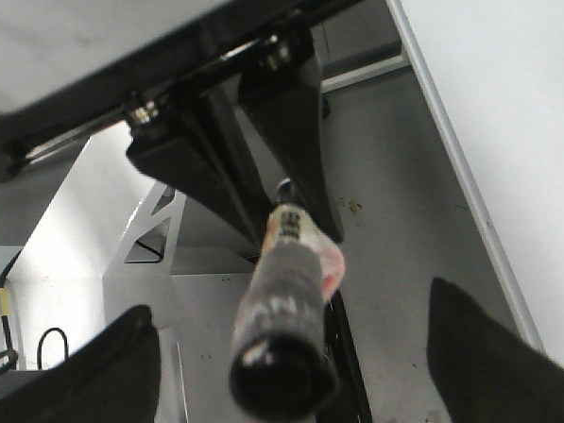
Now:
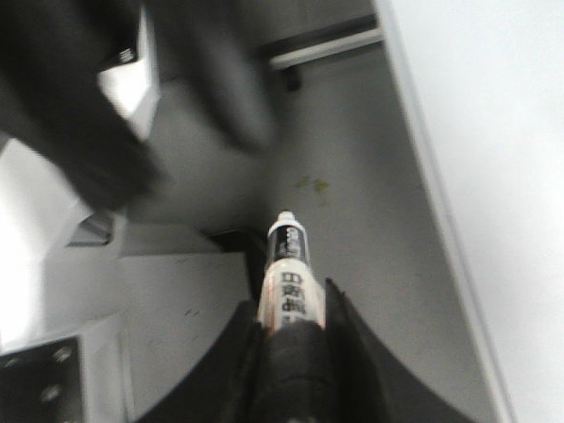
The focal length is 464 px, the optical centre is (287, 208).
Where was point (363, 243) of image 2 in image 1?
[401, 261]
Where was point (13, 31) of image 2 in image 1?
moved
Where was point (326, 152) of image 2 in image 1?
[360, 173]
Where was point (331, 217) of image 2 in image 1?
[367, 237]
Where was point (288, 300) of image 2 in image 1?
moved
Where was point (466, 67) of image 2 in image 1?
[490, 78]
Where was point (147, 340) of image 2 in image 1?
[198, 354]
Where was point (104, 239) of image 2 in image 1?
[156, 258]
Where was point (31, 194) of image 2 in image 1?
[94, 216]
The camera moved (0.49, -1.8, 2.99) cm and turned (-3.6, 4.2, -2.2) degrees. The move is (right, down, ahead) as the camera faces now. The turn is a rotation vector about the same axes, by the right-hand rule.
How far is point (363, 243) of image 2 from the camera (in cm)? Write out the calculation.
Match in image 1: (401, 261)
Lens distortion: small
With the camera's turn undone = (401, 261) rotated by (3.6, -4.2, 2.2) degrees = (363, 235)
Disparity in y = 235 - 243 = -8 px, too small to triangulate
Depth by eye ≈ 105.9 cm
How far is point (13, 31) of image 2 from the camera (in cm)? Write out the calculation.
Match in image 1: it moved, so can't triangulate
Depth by eye ≈ 12.3 cm
